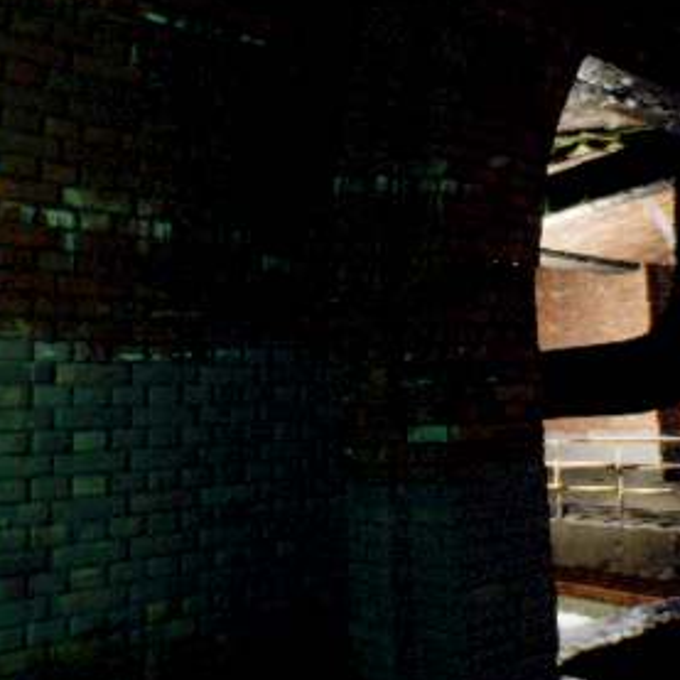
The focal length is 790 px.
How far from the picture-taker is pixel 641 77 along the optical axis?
19.5 ft

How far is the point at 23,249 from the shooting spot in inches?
130

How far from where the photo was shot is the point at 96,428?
11.2 ft

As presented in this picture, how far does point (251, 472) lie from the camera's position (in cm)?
380

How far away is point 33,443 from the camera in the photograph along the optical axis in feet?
10.7

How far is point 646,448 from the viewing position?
13838 mm

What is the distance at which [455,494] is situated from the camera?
3.58 meters

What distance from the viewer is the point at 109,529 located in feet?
11.2

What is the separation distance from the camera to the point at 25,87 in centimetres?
327
